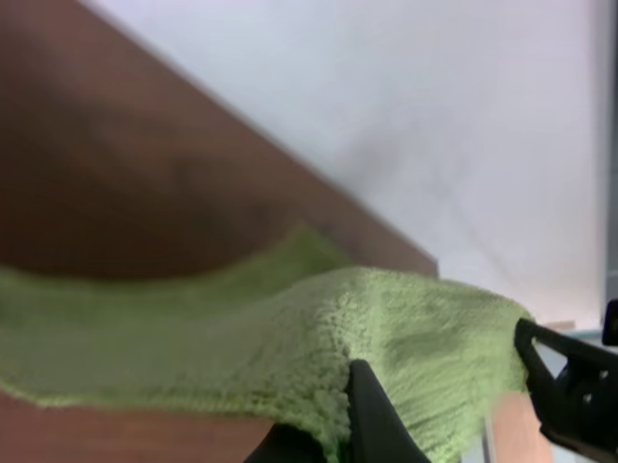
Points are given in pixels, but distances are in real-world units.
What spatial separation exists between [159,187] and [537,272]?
3.568ft

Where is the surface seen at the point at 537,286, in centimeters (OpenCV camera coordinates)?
(70.6, 16.9, 124.2)

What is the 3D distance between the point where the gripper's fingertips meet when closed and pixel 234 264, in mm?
335

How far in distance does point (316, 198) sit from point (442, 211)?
297 mm

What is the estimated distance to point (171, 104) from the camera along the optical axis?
15.38 inches

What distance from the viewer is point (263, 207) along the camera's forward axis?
1.569 ft

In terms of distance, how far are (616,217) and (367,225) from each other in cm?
55.1

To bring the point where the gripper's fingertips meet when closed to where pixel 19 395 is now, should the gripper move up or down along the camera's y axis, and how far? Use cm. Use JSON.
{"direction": "down", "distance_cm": 6.0}

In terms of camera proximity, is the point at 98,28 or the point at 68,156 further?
the point at 98,28

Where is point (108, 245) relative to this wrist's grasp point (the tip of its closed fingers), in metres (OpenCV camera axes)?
(-0.149, -0.024, 0.215)

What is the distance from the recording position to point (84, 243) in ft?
0.969

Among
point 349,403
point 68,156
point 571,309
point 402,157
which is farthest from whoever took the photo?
point 571,309

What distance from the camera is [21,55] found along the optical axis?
0.285 meters

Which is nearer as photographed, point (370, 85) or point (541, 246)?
point (370, 85)

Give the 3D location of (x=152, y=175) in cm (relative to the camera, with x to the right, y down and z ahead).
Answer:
(-12.9, -4.7, 35.6)

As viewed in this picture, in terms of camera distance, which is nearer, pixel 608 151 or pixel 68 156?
pixel 68 156

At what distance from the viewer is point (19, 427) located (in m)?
0.244

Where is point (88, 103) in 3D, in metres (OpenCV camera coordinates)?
(-0.163, -0.095, 0.319)

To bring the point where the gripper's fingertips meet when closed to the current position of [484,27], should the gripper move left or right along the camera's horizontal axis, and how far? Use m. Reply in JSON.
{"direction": "right", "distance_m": 0.168}

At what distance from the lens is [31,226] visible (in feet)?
0.883

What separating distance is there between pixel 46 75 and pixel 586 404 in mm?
429

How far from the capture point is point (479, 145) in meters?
0.580

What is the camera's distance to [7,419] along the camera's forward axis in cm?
23.9

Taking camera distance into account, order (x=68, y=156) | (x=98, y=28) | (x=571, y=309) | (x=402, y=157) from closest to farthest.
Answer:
(x=68, y=156) → (x=98, y=28) → (x=402, y=157) → (x=571, y=309)

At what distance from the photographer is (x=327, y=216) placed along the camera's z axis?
60.5 centimetres

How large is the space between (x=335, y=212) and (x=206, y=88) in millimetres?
268

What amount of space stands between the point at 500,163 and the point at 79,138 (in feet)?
1.830
